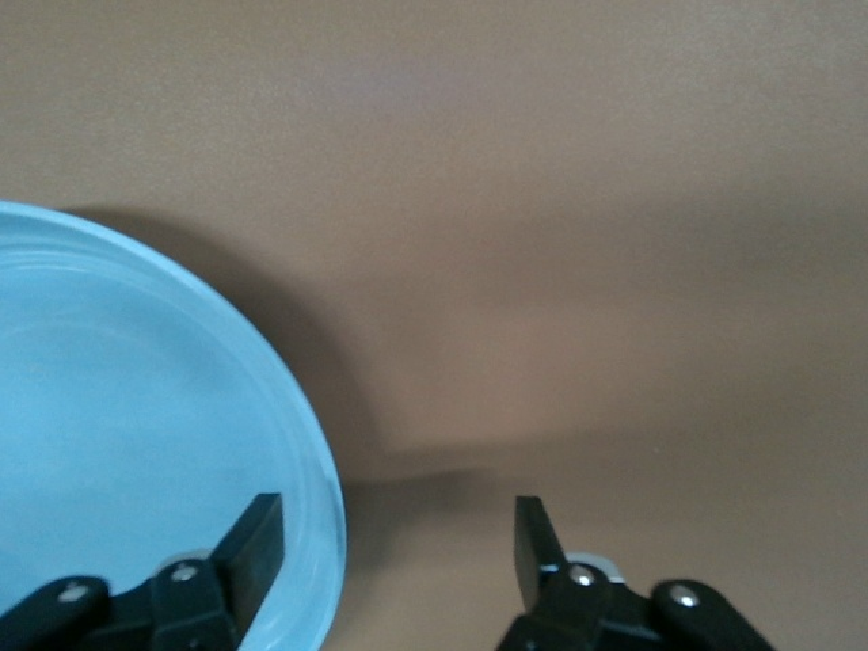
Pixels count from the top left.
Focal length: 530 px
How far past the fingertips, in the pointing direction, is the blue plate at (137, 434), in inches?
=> 0.8 inches in the pointing direction.
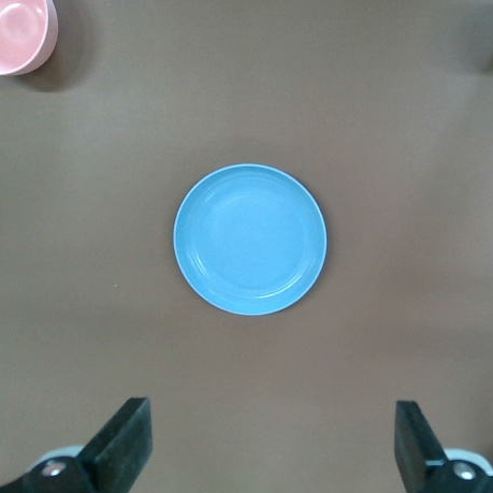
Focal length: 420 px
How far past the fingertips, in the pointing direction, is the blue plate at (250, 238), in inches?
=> 15.9 inches in the pointing direction.
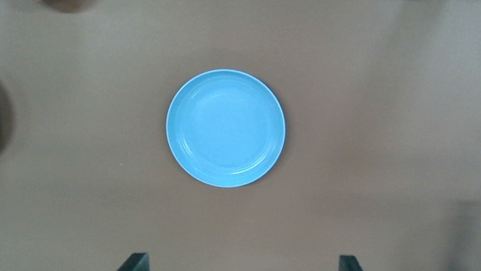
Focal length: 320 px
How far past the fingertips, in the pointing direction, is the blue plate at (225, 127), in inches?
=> 15.8 inches in the pointing direction.
